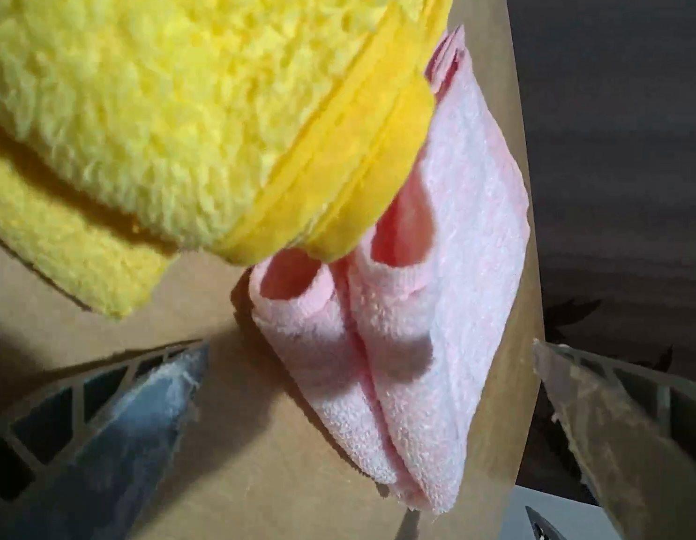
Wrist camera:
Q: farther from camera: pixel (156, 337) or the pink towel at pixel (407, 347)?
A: The pink towel at pixel (407, 347)
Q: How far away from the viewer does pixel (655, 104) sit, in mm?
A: 786 mm
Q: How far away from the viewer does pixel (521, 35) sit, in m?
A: 0.816 m
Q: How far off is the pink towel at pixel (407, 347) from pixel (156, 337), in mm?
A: 69 mm
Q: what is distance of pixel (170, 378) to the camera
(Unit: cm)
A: 9.5 cm
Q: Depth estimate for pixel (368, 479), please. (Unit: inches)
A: 8.7 in
